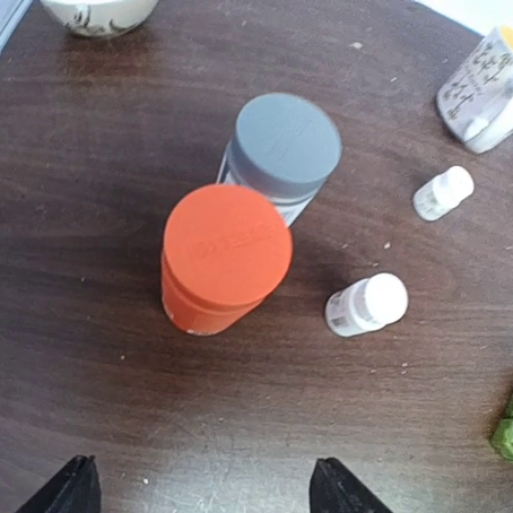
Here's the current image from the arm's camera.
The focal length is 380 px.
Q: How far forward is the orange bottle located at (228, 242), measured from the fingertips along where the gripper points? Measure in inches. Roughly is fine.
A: 3 in
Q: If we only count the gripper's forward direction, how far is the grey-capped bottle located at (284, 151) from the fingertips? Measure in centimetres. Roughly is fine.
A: 11 cm
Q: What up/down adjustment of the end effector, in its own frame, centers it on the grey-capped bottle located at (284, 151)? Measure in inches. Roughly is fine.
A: up by 3 in
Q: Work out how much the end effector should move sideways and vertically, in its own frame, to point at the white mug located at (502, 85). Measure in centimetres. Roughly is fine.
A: right by 26 cm, up by 15 cm
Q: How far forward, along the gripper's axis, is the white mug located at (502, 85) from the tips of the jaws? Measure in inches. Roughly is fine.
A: 9 in
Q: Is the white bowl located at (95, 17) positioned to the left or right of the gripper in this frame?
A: left
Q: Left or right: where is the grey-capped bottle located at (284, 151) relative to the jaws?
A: right
